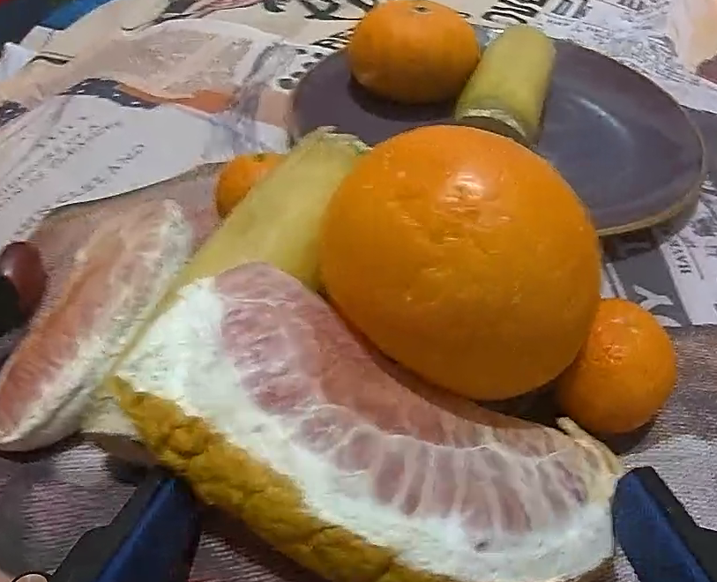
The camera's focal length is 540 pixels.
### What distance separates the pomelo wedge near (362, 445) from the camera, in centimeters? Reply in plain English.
The pomelo wedge near (362, 445) lies at roughly 9.9 centimeters from the camera.

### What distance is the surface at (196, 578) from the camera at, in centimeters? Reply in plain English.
From the lens, the surface at (196, 578) is about 10.3 centimeters away.

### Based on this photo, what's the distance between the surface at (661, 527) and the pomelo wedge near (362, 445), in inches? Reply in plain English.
A string stretched from the surface at (661, 527) to the pomelo wedge near (362, 445) would measure 2.2 inches.

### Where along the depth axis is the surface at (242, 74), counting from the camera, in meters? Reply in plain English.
The surface at (242, 74) is at a depth of 0.286 meters.

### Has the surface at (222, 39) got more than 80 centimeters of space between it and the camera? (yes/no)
no

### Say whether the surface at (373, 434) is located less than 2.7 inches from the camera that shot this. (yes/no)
no

